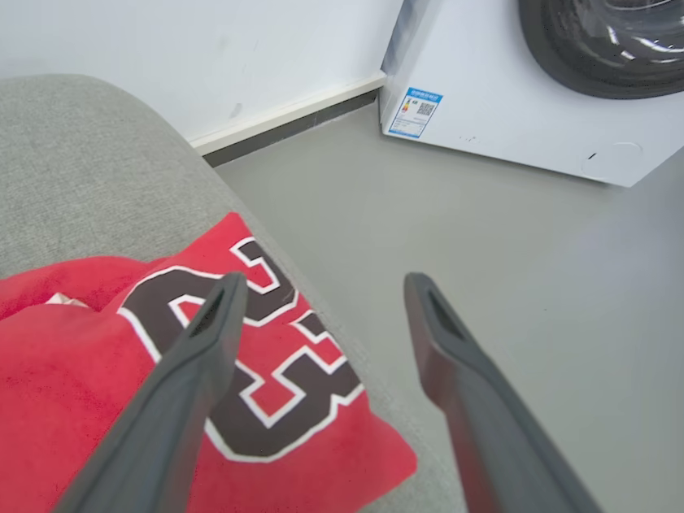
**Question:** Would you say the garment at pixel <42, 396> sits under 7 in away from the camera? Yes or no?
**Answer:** Yes

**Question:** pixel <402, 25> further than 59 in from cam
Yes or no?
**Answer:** No

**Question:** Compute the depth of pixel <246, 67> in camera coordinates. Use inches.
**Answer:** Roughly 22.9 in

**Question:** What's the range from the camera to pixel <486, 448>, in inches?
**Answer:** Roughly 2.6 in

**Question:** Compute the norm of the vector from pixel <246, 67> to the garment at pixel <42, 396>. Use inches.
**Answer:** Roughly 22.1 in

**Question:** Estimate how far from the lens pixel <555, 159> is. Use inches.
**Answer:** Roughly 32.0 in

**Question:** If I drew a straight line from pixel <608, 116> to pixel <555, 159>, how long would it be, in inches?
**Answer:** Roughly 4.5 in

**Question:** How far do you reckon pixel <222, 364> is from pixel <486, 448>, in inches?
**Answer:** Roughly 2.1 in

